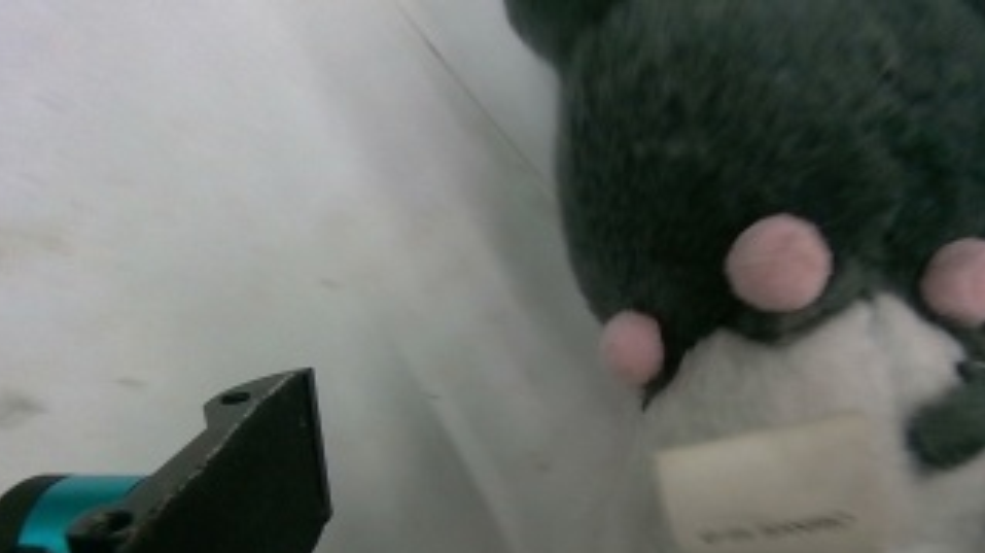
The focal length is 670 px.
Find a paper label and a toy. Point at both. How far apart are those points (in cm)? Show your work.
Paper label: pixel (770, 492), depth ≈ 5.8 cm
Toy: pixel (795, 152), depth ≈ 7.1 cm
Offset in the image plane ≈ 3.4 cm
Depth offset = 7.1 - 5.8 = 1.3 cm
Straight-line distance = √(offset in the image plane² + depth offset²) = √(3.4² + 1.3²) = 3.6 cm
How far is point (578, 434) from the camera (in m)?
0.118
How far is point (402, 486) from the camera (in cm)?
11.6
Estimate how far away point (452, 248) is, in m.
0.123
